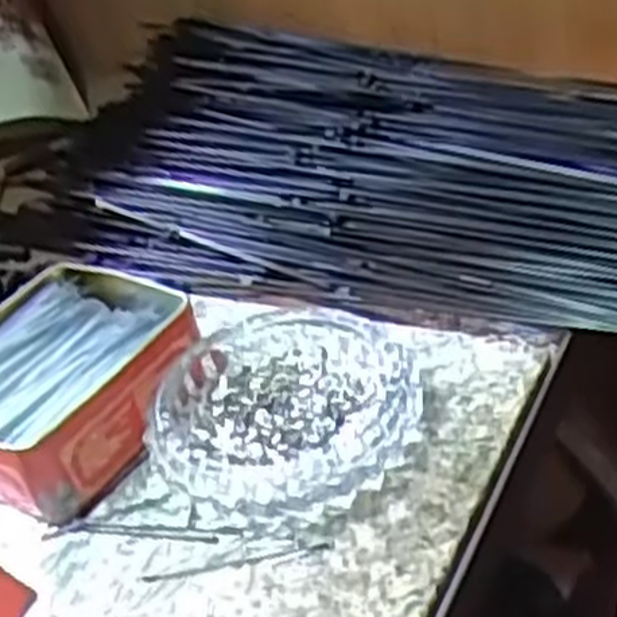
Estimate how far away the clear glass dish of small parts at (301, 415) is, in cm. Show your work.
Edges: (153, 413), (421, 413)
True span: about 12.4 cm
Span in the image = 421 - 153 = 268 px
Focal length: about 1040 px
Distance from the camera = focal length * true span / span in the image = 1040 * 12.4 / 268 = 48.1 cm
